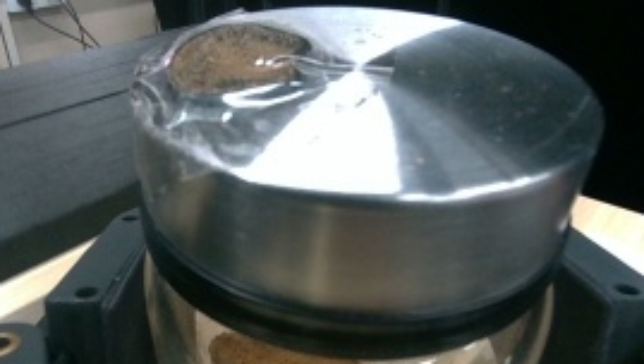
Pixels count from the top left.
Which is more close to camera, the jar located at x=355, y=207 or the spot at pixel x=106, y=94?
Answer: The jar located at x=355, y=207 is nearer the lens.
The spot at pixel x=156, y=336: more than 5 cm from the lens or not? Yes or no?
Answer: Yes.
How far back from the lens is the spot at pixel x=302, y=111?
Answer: Around 6.3 cm.
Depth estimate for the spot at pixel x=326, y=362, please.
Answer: That's 6.0 cm.
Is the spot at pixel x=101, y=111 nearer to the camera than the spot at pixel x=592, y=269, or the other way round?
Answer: The spot at pixel x=592, y=269 is closer.
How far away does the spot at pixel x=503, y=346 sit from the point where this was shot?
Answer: The camera is 6.8 cm from the spot at pixel x=503, y=346.
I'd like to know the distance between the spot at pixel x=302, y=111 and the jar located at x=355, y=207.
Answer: Looks like 1.7 cm.
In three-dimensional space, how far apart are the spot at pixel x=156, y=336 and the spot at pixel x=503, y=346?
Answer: I'd say 4.9 cm.
